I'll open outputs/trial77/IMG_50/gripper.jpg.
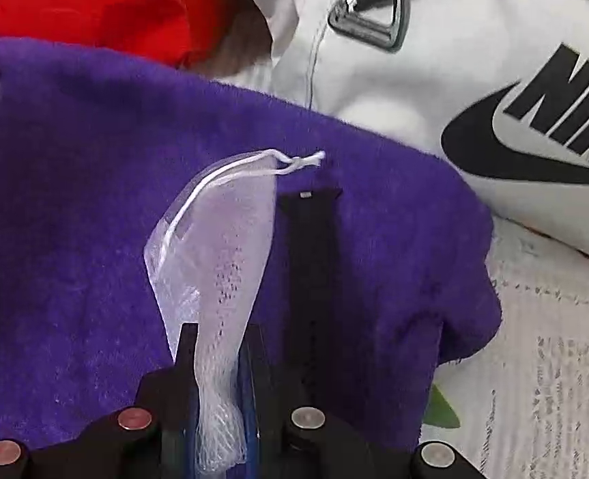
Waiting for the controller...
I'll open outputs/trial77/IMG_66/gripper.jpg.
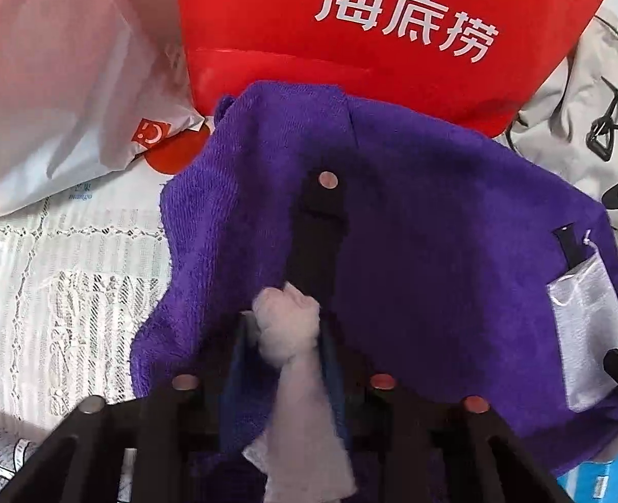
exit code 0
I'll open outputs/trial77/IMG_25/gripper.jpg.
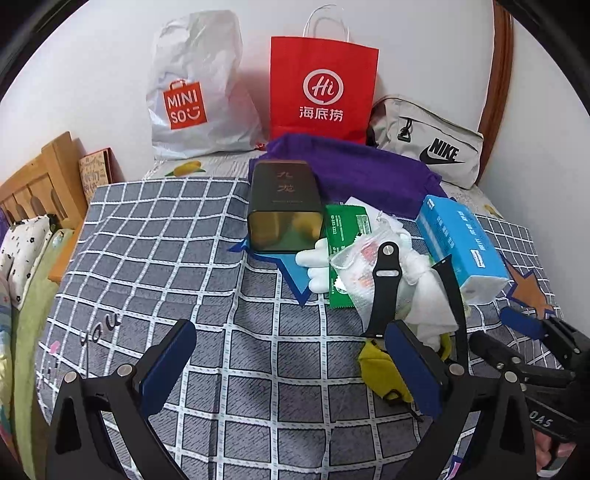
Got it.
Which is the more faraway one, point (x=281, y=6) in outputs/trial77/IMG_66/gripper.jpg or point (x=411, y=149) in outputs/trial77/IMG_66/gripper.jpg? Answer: Point (x=411, y=149) in outputs/trial77/IMG_66/gripper.jpg sits farther back.
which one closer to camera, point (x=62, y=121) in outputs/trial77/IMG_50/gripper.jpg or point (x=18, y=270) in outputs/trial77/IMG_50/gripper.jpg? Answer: Pretty sure it's point (x=18, y=270) in outputs/trial77/IMG_50/gripper.jpg.
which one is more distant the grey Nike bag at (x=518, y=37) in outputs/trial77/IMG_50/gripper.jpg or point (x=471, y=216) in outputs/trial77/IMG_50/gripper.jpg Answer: Point (x=471, y=216) in outputs/trial77/IMG_50/gripper.jpg, it's more distant.
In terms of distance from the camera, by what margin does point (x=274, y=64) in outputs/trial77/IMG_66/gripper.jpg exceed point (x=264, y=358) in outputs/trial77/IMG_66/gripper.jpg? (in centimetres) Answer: Looks like 3.3 centimeters.
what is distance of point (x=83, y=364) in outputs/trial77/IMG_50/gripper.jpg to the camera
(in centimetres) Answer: I'd say 14.3 centimeters.
